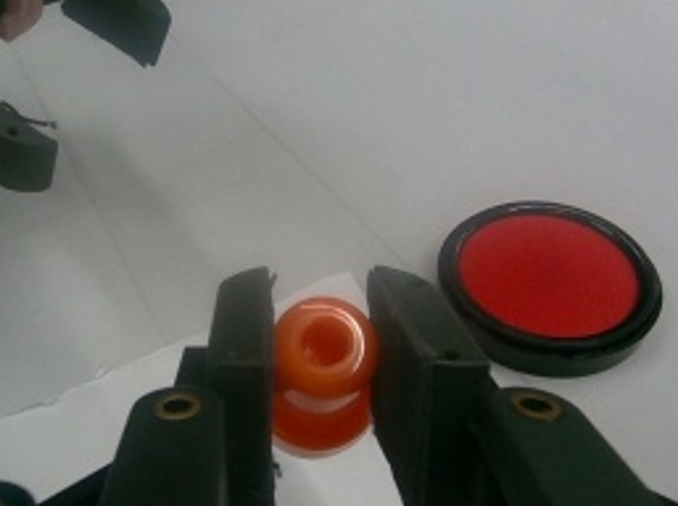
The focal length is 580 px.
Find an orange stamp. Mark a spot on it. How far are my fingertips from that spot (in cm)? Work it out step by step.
Where the fingertips would meet: pixel (316, 317), depth ≈ 11.2 cm
Orange stamp: pixel (320, 370), depth ≈ 9.2 cm
Forward = object depth - fingertip depth = 9.2 - 11.2 = -2.0 cm
Right of the fingertips ≈ -0.1 cm
Down from the fingertips ≈ 0.7 cm
Distance = sqrt(forward^2 + right^2 + down^2) = sqrt((-2.0)^2 + (-0.1)^2 + 0.7^2) = 2.1 cm
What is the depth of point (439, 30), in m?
0.328
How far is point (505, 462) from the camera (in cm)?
6.4
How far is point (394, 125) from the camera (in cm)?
27.6
